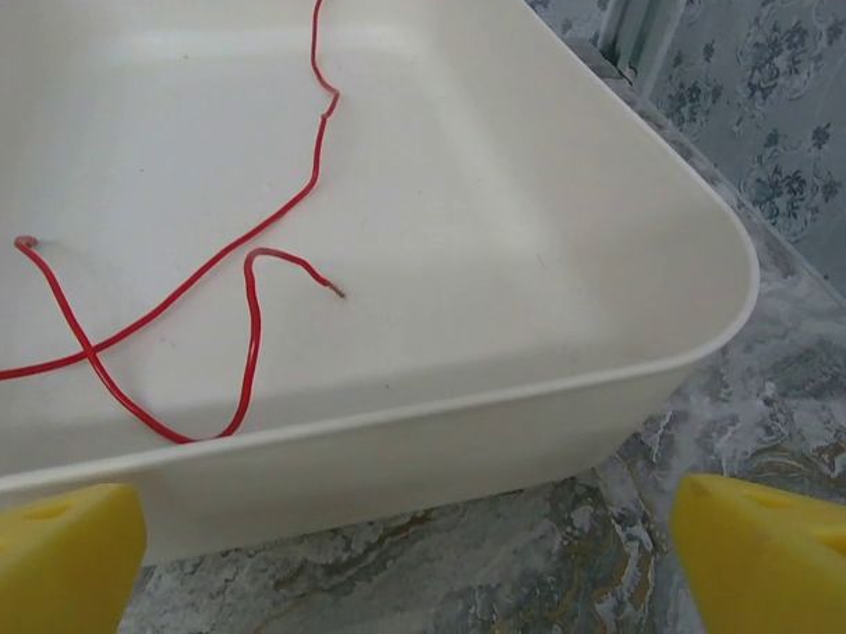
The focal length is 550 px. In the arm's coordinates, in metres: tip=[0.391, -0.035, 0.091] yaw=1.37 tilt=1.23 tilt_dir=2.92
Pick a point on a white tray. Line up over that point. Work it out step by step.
White tray: at (541, 271)
Going straight down, the gripper lands at: (397, 625)
Error right in the picture ≈ 0.063 m
Error up in the picture ≈ 0.132 m
Picture right, in the arm's axes = (cos(yaw), sin(yaw)) = (cos(1.37), sin(1.37)) = (0.199, 0.980)
Picture up, in the arm's axes = (-sin(yaw), cos(yaw)) = (-0.980, 0.199)
Move = error right * picture right + error up * picture up = 0.063 * (0.199, 0.980) + 0.132 * (-0.980, 0.199) = (-0.117, 0.088) m
New position = tip + move = (0.391, -0.035) + (-0.117, 0.088) = (0.274, 0.053) m
Length of the move = sqrt((-0.117)^2 + 0.088^2) = 0.146 m
Already lined up (within 0.02 m)? 0.146 >= 0.02, so no
